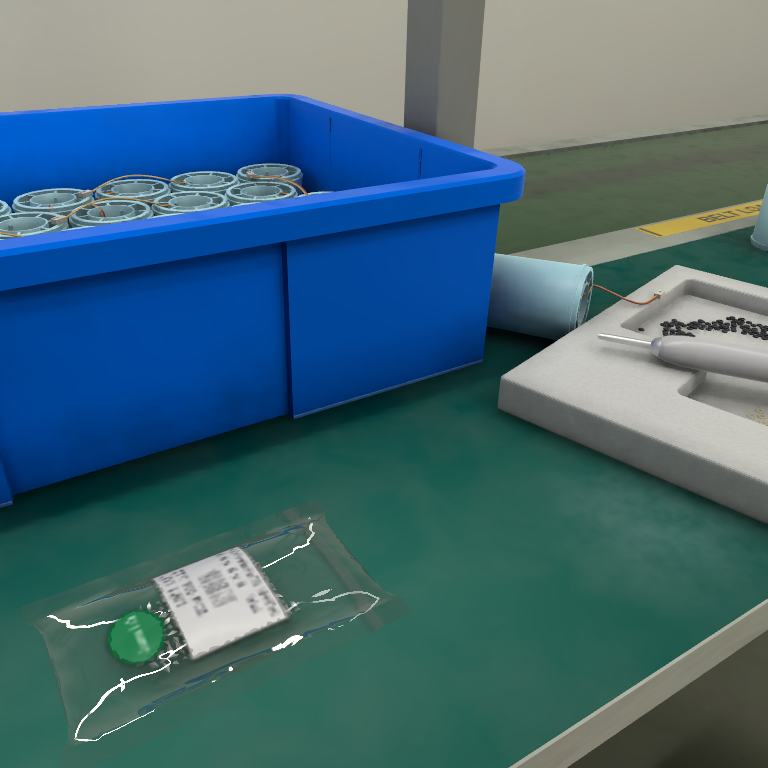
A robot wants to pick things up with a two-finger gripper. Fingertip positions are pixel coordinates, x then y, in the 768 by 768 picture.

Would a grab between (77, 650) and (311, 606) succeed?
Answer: Yes

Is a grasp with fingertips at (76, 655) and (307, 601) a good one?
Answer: Yes

